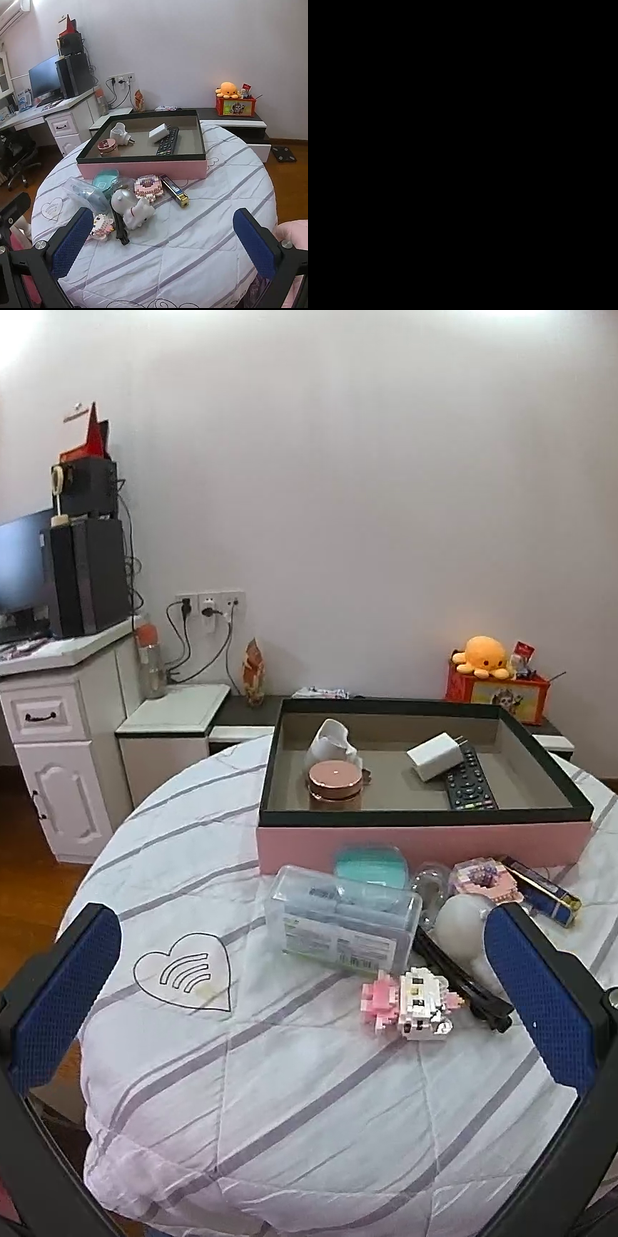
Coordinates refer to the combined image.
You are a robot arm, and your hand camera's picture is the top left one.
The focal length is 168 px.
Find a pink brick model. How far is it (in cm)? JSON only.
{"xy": [148, 186], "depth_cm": 30.8}
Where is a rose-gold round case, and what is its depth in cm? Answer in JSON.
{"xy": [108, 147], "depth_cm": 36.7}
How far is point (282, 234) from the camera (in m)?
0.357
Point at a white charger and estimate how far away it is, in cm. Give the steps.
Position in the image: (158, 133)
Endpoints: (148, 139), (169, 127)
Apparent size = sqrt((169 - 148)^2 + (139 - 127)^2) = 24 px
Actual size ≈ 6.4 cm
Distance from the camera = focal length * actual size / apparent size = 168 * 6.4 / 24 = 44.8 cm
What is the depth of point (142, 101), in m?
1.464
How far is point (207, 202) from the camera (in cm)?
28.0
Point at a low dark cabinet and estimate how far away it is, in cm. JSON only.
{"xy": [235, 117], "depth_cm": 125.1}
